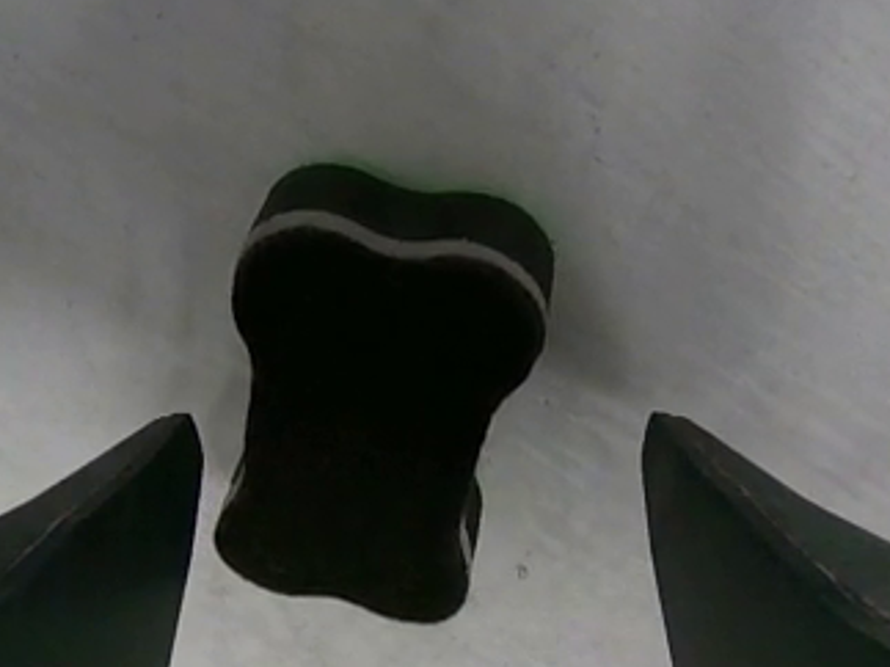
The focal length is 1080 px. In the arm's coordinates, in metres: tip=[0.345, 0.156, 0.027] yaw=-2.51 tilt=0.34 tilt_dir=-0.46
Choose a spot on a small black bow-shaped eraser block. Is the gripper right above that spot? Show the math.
Small black bow-shaped eraser block: pixel (378, 392)
Where the gripper would land: (408, 453)
Gap right in the picture ≈ -0.005 m
Gap up in the picture ≈ 0.011 m
Picture right, in the arm's axes = (cos(yaw), sin(yaw)) = (cos(-2.51), sin(-2.51)) = (-0.807, -0.590)
Picture up, in the arm's axes = (-sin(yaw), cos(yaw)) = (0.590, -0.807)
Move = gap right × picture right + gap up × picture up = -0.005 × (-0.807, -0.590) + 0.011 × (0.590, -0.807) = (0.011, -0.006) m
Goal = tip + move = (0.345, 0.156) + (0.011, -0.006) = (0.356, 0.150) m
Distance to move = √(0.011² + (-0.006)²) = 0.013 m
Lined up (within 0.02 m)? 0.013 < 0.02, so yes
